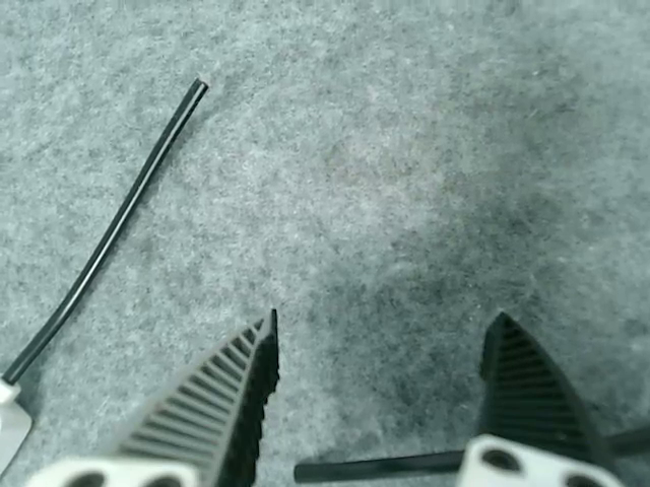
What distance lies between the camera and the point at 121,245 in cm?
16.6

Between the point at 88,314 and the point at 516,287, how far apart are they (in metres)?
0.14

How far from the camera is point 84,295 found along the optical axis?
0.558ft

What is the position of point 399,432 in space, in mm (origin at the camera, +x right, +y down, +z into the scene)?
(23, 56, 137)

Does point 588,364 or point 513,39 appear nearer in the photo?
point 588,364

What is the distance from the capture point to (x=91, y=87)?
18.3cm

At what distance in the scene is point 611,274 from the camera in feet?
0.43

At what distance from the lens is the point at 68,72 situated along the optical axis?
0.613 ft

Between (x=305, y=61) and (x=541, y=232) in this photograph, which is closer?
(x=541, y=232)

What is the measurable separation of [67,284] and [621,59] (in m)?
0.20

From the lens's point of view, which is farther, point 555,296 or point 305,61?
point 305,61

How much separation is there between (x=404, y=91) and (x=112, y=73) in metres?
0.12

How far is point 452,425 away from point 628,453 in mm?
46

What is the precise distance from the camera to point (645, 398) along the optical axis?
0.405 feet

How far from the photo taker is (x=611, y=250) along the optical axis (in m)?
0.13

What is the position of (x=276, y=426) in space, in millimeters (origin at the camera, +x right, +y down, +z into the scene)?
(-15, 58, 146)

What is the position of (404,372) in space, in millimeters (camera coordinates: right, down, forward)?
(25, 39, 139)

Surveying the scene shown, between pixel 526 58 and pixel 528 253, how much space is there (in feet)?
0.21

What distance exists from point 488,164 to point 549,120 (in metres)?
0.02

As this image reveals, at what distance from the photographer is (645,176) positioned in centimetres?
13.1

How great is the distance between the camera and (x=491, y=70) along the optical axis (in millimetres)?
149
